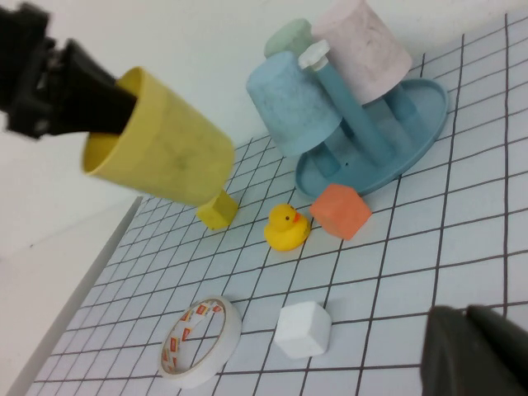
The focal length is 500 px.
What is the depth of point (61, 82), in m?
0.341
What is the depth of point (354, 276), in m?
0.405
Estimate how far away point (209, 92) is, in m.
0.791
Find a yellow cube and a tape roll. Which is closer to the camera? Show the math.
Yellow cube: pixel (217, 214), depth: about 63.1 cm
Tape roll: pixel (191, 377), depth: about 43.4 cm
Compare the depths: 43.4 < 63.1
Closer: tape roll
